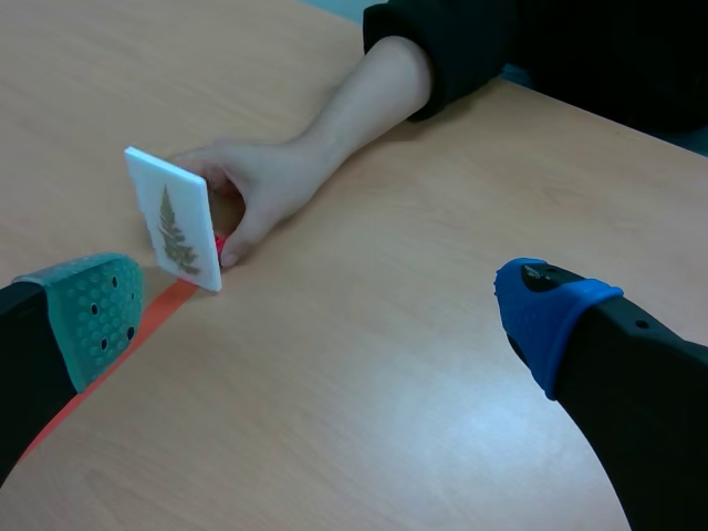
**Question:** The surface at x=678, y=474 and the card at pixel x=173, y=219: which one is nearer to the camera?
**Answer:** The surface at x=678, y=474.

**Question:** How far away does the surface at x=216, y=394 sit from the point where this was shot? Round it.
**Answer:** 12 inches.

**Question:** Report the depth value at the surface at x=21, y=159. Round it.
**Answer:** 16 inches.

